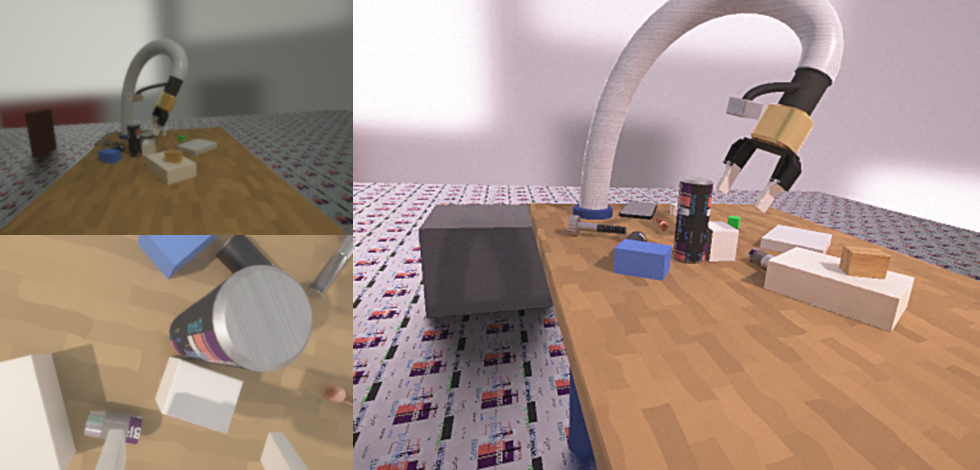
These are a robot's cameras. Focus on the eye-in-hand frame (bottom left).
Input: in gripper frame, up/down to the can at (246, 321)?
[A] up 3 in [B] down 3 in
Output: A
Input: What's the forward offset of the bolt at (341, 396) from the fingertips along the tool axis? Roughly is fine.
Output: 4 in.
Input: Compute the distance along the gripper's forward axis from the finger tips to the block at (198, 395).
[A] 4 in [B] 2 in [C] 1 in [D] 6 in
Output: B
Input: Robot, is the box at (5, 429) under 14 in from your finger tips?
[A] No [B] Yes
Output: B
